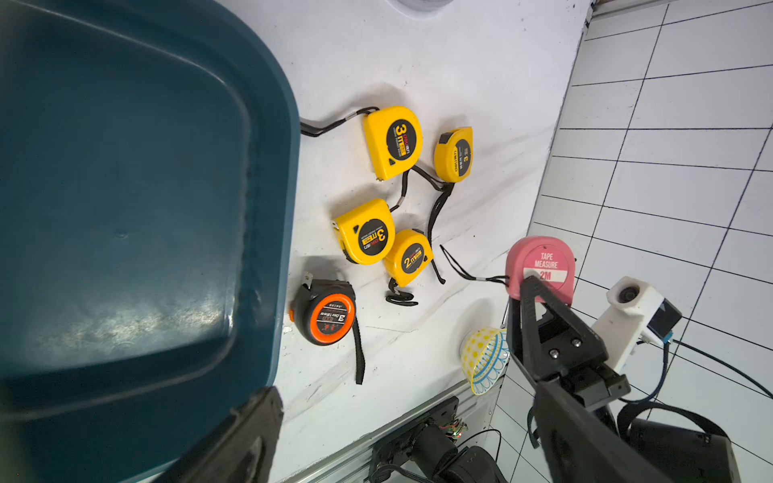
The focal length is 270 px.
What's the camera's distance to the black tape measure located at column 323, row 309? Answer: Close to 0.245 m.
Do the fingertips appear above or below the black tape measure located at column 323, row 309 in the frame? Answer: The fingertips appear below the black tape measure located at column 323, row 309 in the frame.
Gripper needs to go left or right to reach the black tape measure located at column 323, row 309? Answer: Left.
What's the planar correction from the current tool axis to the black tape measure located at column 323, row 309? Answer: It's 0.066 m to the left and 0.074 m down in the gripper's frame.
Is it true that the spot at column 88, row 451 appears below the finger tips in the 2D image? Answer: Yes.
